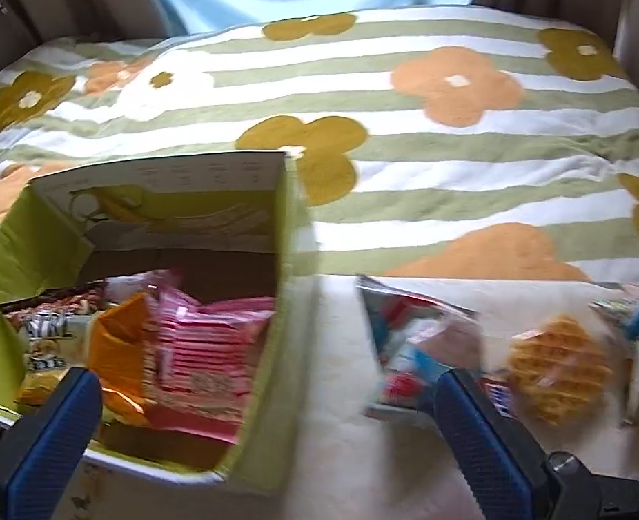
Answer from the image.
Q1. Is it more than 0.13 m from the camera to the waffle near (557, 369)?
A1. Yes.

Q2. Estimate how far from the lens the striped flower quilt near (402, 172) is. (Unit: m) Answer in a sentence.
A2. From the lens, the striped flower quilt near (402, 172) is about 0.729 m away.

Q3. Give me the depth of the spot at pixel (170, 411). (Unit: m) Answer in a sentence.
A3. The scene depth at the spot at pixel (170, 411) is 0.305 m.

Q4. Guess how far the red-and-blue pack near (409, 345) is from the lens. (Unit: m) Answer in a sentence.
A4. The picture puts the red-and-blue pack near (409, 345) at a depth of 0.281 m.

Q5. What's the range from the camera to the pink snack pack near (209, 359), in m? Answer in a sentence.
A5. The distance between the lens and the pink snack pack near (209, 359) is 0.299 m.

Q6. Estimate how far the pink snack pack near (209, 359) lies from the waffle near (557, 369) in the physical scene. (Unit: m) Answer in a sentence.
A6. From the waffle near (557, 369) to the pink snack pack near (209, 359) it is 0.274 m.

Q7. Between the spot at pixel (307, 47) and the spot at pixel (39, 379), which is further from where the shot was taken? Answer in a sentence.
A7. Of the spot at pixel (39, 379) and the spot at pixel (307, 47), the more distant from the viewpoint is the spot at pixel (307, 47).

